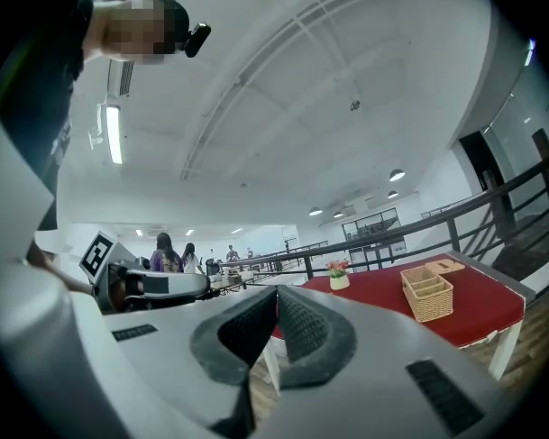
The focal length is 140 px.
**Which sits closer to the camera, point x=160, y=206 or point x=309, y=96, in this frame?**
point x=309, y=96

**Checking: how far is point x=352, y=145 from my camera right now in feet?**
12.0

**I want to know how far point x=260, y=137 is from the camera. Report lengths in feet.**
9.7

**Point x=255, y=129 closer than 5 ft to the lens? Yes or no?**
No

**Camera distance of point x=218, y=168 in feet?**
12.1

